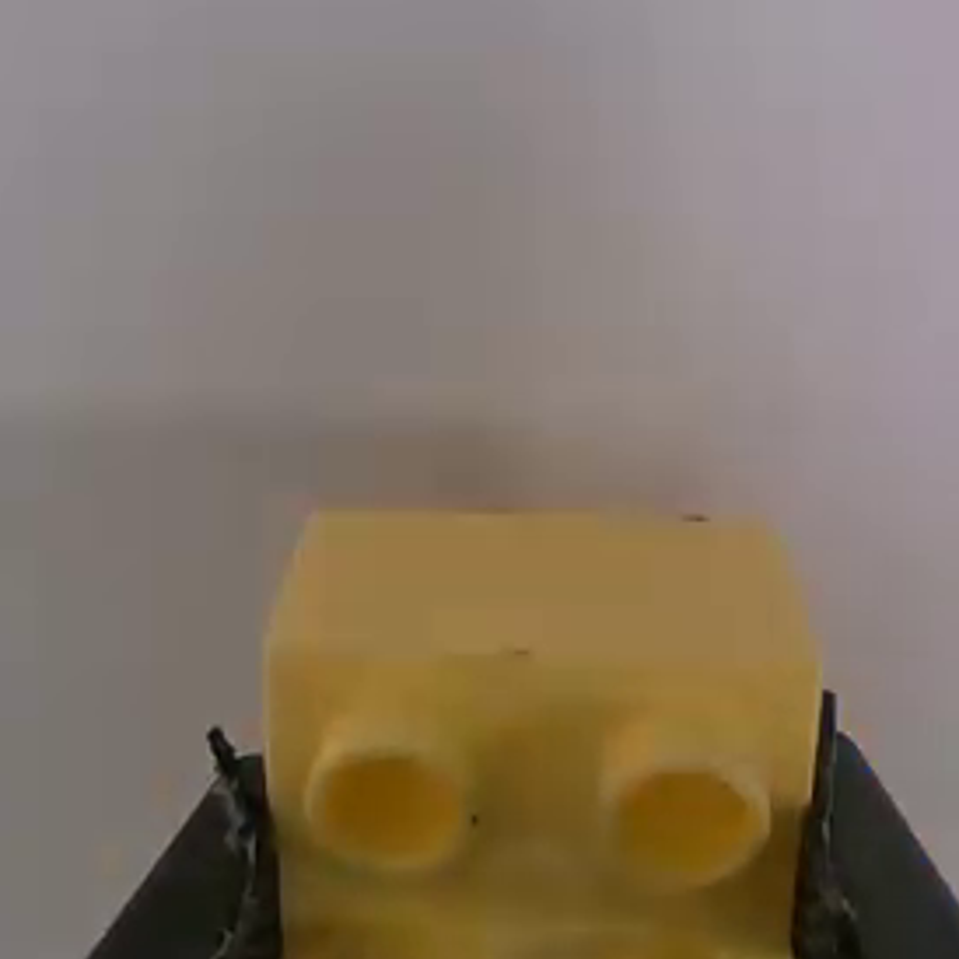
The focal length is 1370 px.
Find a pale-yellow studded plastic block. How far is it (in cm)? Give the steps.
Position in the image: (544, 719)
Edge pixels: (276, 824), (798, 838)
Apparent span = √((798 - 276)² + (838 - 824)²) = 522 px
True span ≈ 3.1 cm
Depth = focal length · true span / apparent span = 1370 · 3.1 / 522 = 8.1 cm
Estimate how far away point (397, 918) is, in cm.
8.2
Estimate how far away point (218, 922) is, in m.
0.071
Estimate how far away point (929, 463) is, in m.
0.114
